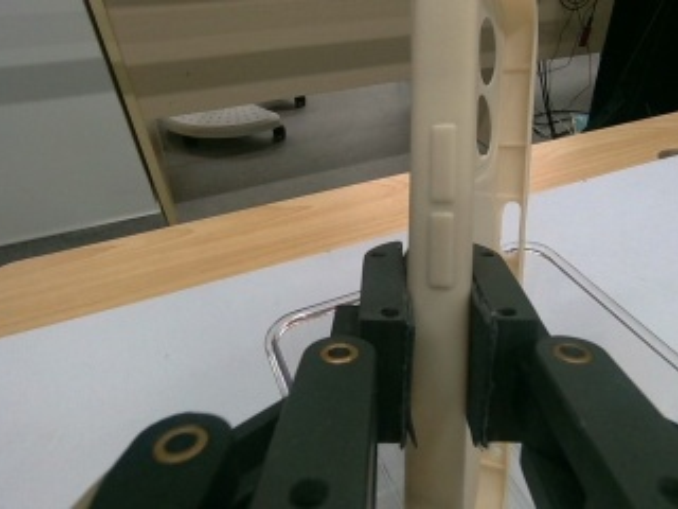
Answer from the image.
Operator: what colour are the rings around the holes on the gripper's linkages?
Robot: Brass or gold
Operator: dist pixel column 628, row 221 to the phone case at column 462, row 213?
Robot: About 267 mm.
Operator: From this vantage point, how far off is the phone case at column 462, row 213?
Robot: About 80 mm.
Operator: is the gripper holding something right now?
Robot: Yes, it has a phone case between its jaws.
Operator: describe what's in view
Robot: A dark two-jaw gripper is holding a cream phone case upright over a white table surface with a wood-look edge. A bent shiny metal rod or wire frame sits on the table behind it. Past the table there's a grey floor with a pale object on dark feet and some cables on the right.
